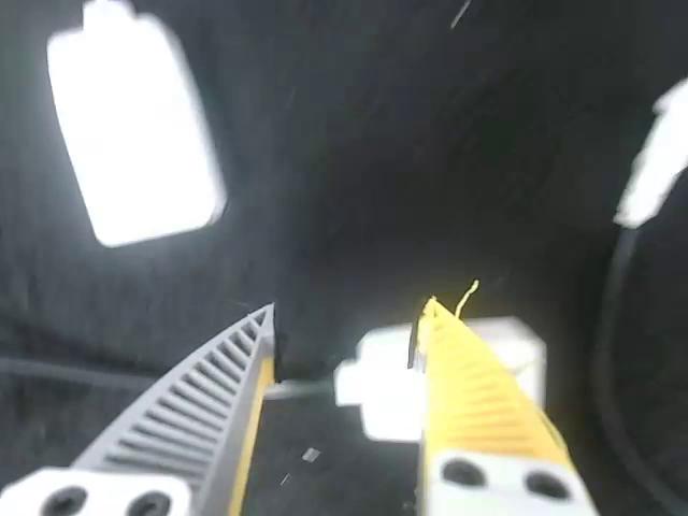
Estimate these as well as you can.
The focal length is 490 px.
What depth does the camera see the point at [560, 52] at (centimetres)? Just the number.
14.8
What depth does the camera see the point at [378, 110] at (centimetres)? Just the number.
14.8
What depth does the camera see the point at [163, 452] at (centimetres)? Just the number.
8.0
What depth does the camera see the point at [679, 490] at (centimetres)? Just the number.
17.6
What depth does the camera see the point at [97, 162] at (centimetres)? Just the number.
11.8
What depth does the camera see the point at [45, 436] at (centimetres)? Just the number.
15.3
